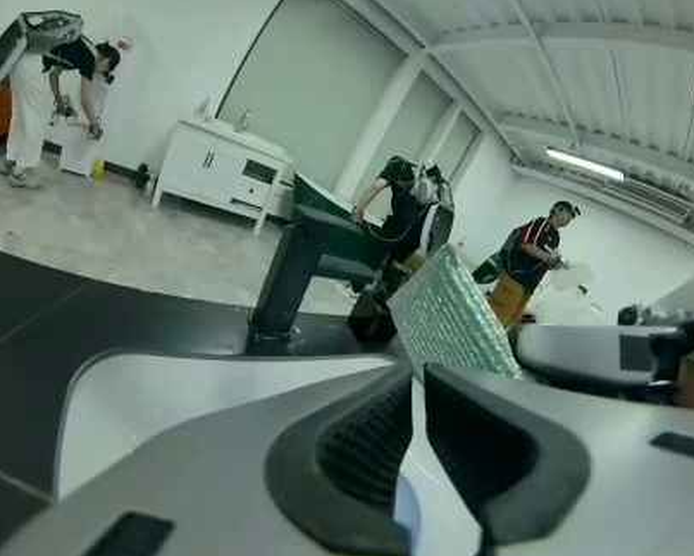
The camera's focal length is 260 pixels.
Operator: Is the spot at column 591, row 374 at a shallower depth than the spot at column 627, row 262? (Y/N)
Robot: Y
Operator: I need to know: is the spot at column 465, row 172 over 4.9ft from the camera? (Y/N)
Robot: Y
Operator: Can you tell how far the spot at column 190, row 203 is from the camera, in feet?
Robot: I'd estimate 7.5ft.
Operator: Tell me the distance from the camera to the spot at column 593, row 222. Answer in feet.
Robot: 9.6ft, roughly.
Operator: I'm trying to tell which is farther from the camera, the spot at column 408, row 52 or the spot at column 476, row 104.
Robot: The spot at column 476, row 104 is the farther one.
